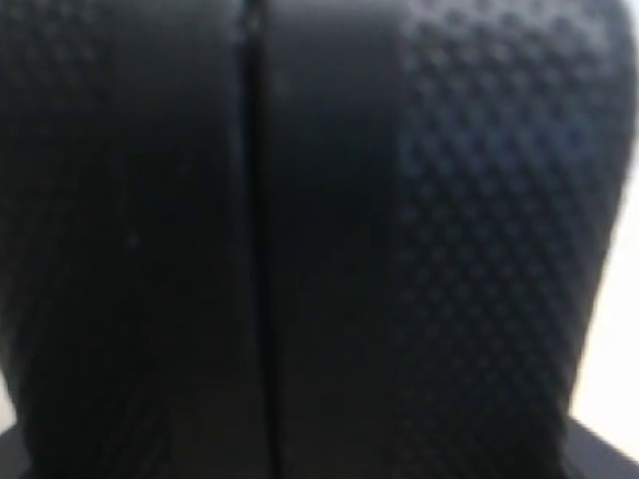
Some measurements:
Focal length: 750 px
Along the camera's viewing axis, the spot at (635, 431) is 0.390 m out.
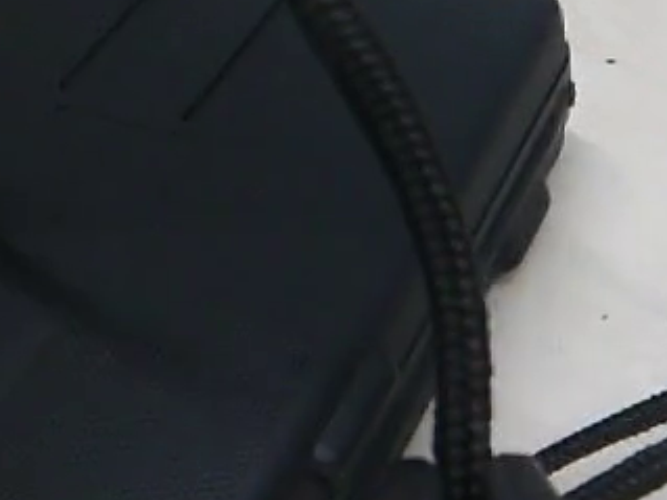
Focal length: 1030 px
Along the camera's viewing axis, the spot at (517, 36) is 0.264 m out.
